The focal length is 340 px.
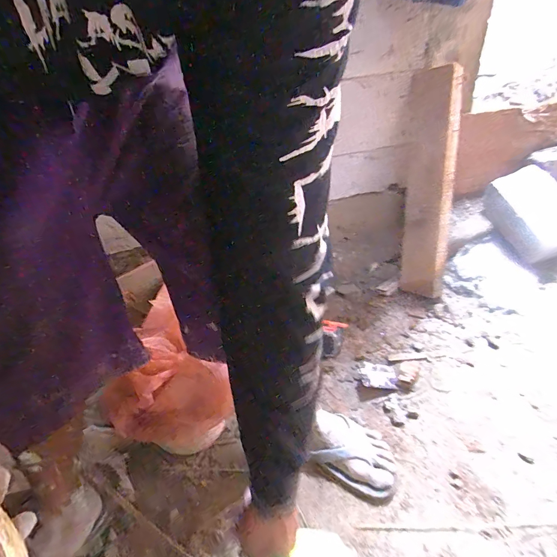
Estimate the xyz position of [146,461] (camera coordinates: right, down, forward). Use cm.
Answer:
(-29.3, 40.8, 80.5)

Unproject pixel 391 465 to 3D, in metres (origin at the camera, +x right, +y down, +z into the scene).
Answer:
(0.225, 0.371, 0.684)

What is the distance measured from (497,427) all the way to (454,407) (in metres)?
0.091

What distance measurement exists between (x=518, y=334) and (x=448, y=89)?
703 mm

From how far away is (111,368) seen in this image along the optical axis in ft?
1.970

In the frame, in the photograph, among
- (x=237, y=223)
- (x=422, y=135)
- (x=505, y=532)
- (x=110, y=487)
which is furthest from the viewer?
(x=422, y=135)

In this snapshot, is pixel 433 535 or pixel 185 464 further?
pixel 185 464

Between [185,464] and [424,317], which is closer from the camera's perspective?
[185,464]

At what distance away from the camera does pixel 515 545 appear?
585 millimetres

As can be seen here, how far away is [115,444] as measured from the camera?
2.709 ft

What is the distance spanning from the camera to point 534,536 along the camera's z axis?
0.588 metres

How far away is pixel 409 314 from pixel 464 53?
2.714ft

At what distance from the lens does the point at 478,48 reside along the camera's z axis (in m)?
1.031

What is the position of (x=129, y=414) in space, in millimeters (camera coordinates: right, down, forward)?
(-285, 261, 695)

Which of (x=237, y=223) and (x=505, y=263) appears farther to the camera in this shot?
(x=505, y=263)

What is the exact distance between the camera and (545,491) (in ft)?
2.082

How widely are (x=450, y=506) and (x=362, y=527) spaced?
0.565ft

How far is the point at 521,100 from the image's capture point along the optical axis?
53.73 inches

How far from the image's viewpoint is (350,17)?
0.581ft

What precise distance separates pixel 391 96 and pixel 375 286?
601 mm

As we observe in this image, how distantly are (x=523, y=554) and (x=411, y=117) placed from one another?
3.483 feet

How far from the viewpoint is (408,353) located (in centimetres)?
92.8

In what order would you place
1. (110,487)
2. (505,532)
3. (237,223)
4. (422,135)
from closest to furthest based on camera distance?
(237,223), (505,532), (110,487), (422,135)
